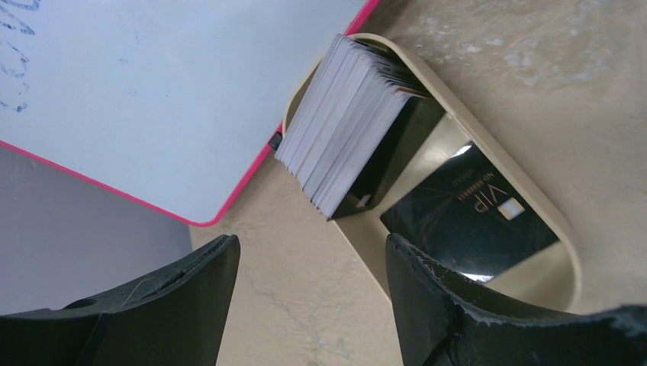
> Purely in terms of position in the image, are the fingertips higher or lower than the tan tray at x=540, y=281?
higher
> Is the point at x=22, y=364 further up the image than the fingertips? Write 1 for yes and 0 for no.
0
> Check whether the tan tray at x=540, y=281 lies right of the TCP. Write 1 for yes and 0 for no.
1
